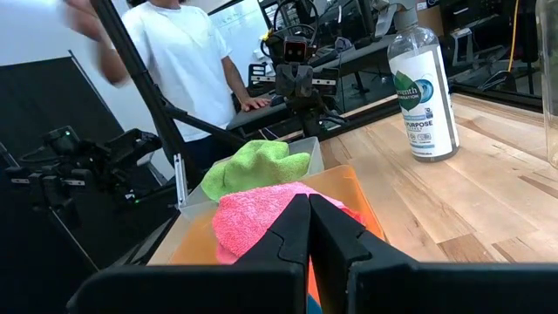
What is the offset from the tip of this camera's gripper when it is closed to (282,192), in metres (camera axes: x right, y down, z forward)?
(-0.013, 0.023, 0.240)

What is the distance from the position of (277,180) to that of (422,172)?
0.765 ft

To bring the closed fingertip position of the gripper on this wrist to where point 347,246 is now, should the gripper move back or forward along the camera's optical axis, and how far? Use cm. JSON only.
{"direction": "back", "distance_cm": 4.3}

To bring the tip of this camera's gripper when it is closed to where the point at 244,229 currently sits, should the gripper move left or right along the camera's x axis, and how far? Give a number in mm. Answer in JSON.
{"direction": "left", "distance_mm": 55}

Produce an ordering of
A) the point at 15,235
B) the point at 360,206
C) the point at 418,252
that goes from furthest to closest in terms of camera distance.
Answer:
1. the point at 15,235
2. the point at 360,206
3. the point at 418,252

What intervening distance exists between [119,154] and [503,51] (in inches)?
127.93

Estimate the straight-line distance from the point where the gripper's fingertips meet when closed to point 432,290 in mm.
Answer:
74

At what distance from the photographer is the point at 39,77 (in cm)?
208.7

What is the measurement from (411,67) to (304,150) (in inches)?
11.09

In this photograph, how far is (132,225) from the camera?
7.844ft

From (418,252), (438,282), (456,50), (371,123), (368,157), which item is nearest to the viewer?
(438,282)

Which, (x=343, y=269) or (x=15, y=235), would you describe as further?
(x=15, y=235)

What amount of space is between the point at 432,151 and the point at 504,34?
2.78 meters

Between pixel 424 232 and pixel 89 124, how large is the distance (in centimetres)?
266.8

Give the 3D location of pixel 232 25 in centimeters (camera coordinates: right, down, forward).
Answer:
(-59.7, -152.3, 324.8)

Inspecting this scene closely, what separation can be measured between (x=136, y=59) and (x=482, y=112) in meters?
0.80

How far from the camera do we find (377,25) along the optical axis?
396 millimetres

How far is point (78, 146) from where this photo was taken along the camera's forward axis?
0.68 meters

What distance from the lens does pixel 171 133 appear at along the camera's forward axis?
2.525 feet

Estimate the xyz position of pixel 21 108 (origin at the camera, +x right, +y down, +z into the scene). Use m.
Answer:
(-1.809, -0.342, 1.932)

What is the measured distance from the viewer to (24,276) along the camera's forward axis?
170.3 centimetres

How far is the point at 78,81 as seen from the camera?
2333 millimetres

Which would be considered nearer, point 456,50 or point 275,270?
point 275,270

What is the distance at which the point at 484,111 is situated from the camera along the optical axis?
565 mm

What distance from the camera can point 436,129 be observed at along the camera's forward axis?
44.0 centimetres

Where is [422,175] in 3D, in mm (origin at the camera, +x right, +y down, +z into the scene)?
(217, 27, 445)
